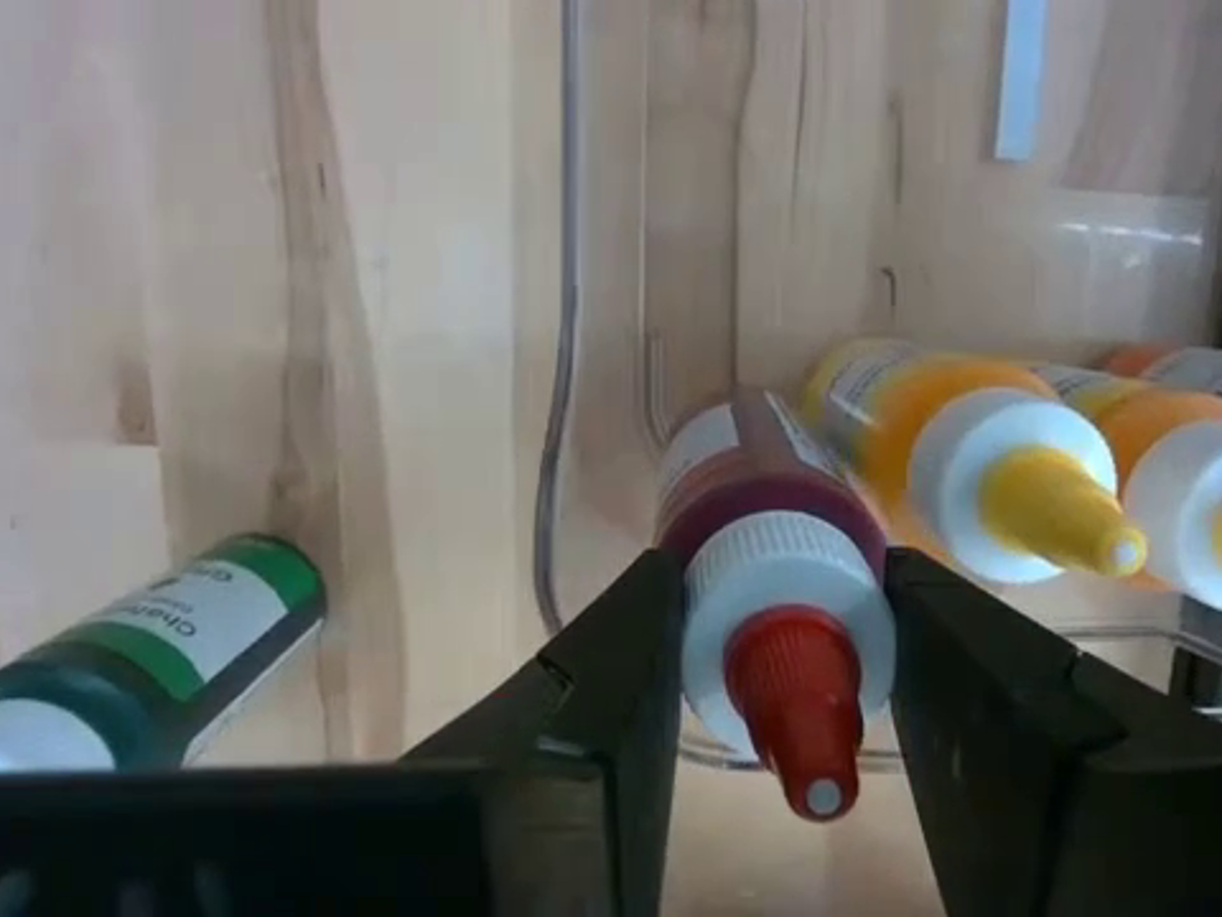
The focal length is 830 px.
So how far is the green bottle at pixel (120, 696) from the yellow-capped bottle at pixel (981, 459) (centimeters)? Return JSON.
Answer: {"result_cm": 14.7}
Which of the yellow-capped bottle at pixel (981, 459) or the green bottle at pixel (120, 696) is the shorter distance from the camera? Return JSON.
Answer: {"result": "yellow-capped bottle"}
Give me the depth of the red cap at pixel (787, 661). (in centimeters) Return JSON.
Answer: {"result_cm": 8.8}
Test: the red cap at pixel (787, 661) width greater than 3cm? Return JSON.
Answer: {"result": false}
